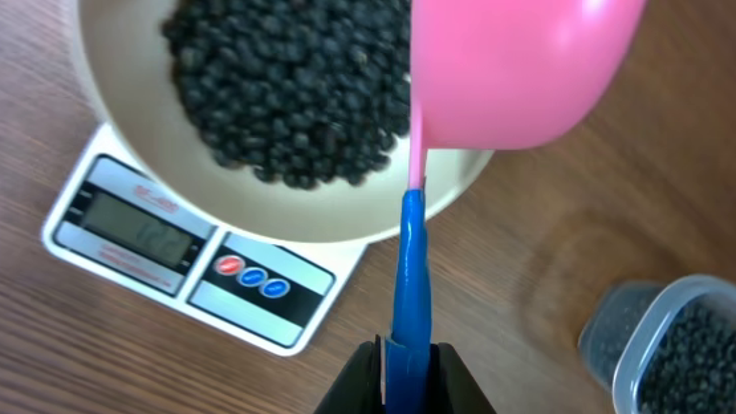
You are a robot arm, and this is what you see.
> I need the width of the display at pixel (113, 218). Give it in centimeters. Round it.
~2 centimetres
> Distance from the bowl at pixel (122, 0) to the scale at pixel (257, 287)? Give it in centimeters. Round it.
~15 centimetres
> Hey, which is nearer the camera, the bowl at pixel (122, 0) or the display at pixel (113, 218)?
The bowl
